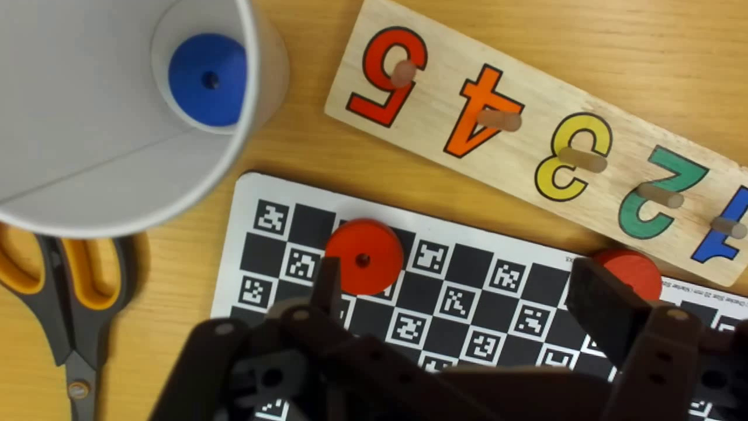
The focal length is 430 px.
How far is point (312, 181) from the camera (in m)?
0.210
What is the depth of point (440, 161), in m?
0.195
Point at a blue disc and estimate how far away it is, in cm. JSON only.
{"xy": [195, 82], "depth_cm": 18.2}
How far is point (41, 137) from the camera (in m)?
0.124
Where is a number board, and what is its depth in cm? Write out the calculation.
Position in the image: (531, 137)
Endpoints: (524, 201), (576, 88)
Apparent span = sqrt((576 - 524)^2 + (201 - 88)^2) = 124 px
Actual span: about 5.3 cm
Distance from the camera = focal length * actual span / apparent span = 430 * 5.3 / 124 = 18.4 cm
